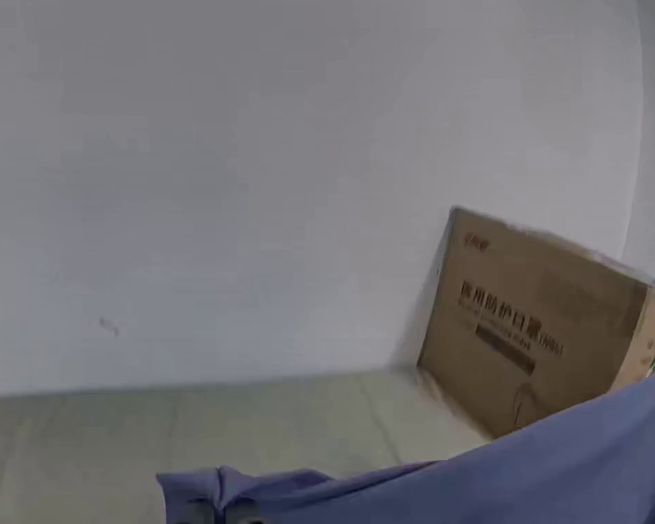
Of pixel column 165, row 467 and pixel column 425, row 444, which has the smaller depth? Reply in plain English.

Pixel column 165, row 467 sits closer.

How far is pixel column 51, row 326 from pixel column 62, row 119? Round it. Reply in plain English.

They're about 46 centimeters apart.

Pixel column 51, row 326 — depth? Round it. Reply in plain English.

Maybe 71 centimeters.

Camera-to-pixel column 62, row 119 range? Round it. Reply in plain English.

Depth: 63 centimeters.

Identify whichever of pixel column 387, row 147 and pixel column 249, row 60 lies farther from the camera. Reply in plain English.

The farther one is pixel column 387, row 147.

Guess how far pixel column 263, row 337 is from the lens. Round it. Reply in plain English.

About 97 centimeters from the camera.

